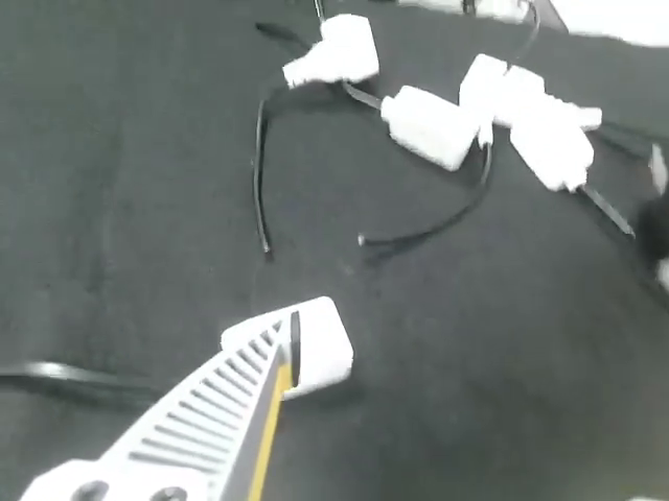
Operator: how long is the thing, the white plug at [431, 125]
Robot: 0.058 m
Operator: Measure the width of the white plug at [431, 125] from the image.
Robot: 0.035 m
